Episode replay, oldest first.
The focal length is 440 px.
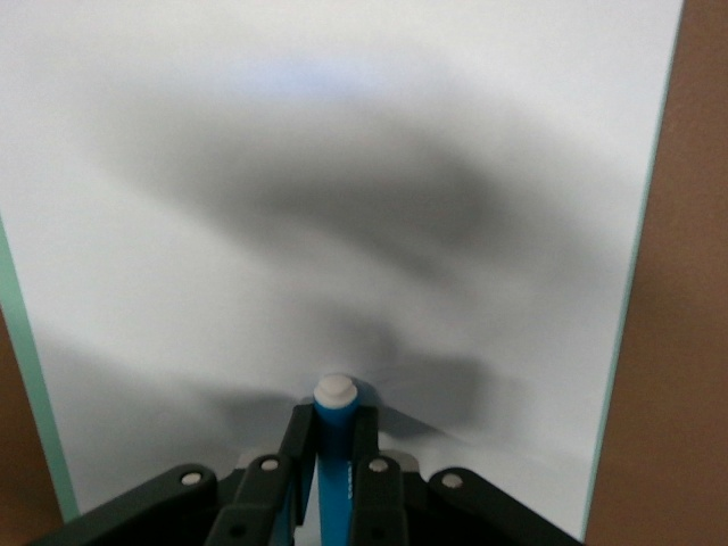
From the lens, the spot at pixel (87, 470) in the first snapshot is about 0.18 meters away.
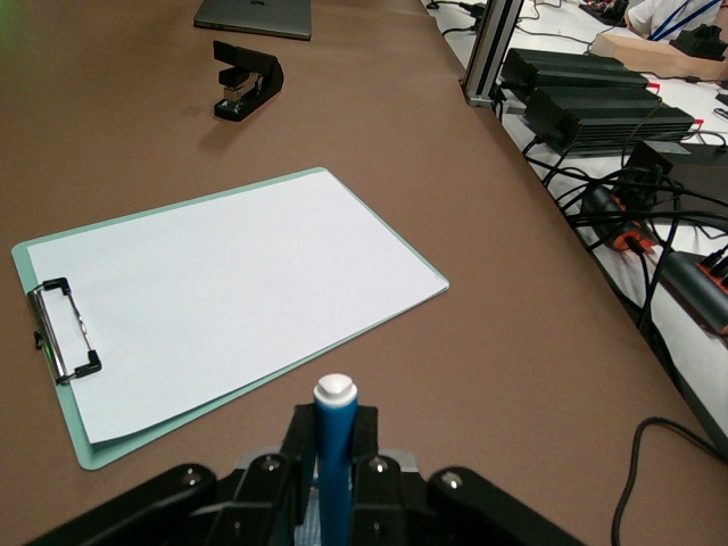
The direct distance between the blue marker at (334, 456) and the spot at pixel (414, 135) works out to 0.54 meters.
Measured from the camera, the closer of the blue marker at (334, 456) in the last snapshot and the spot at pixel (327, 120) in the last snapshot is the blue marker at (334, 456) in the last snapshot.
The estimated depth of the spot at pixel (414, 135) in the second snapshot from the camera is 0.62 meters.
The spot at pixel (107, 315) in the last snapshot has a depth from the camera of 0.33 meters.
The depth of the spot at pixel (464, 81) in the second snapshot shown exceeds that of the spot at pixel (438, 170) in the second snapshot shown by 0.20 meters.
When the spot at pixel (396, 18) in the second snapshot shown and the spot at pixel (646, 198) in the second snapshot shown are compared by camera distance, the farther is the spot at pixel (396, 18) in the second snapshot shown.
